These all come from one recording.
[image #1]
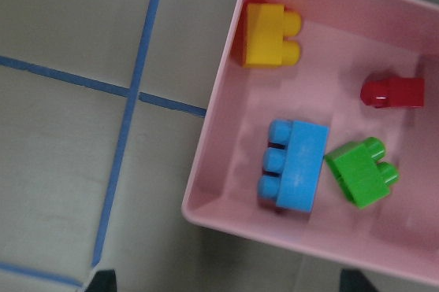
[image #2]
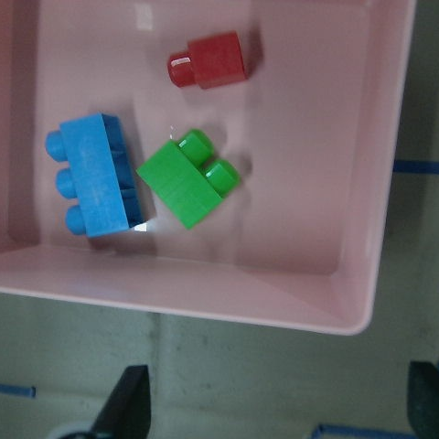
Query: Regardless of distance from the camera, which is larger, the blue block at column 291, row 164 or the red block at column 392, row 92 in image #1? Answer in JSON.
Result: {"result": "blue block"}
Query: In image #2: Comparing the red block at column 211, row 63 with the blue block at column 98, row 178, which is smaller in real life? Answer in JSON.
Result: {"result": "red block"}
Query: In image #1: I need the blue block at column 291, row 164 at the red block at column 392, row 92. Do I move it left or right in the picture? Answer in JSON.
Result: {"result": "right"}
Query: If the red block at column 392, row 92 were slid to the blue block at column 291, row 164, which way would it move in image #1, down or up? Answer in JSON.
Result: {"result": "down"}
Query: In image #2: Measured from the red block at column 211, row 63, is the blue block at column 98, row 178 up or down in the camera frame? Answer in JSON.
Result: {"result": "down"}
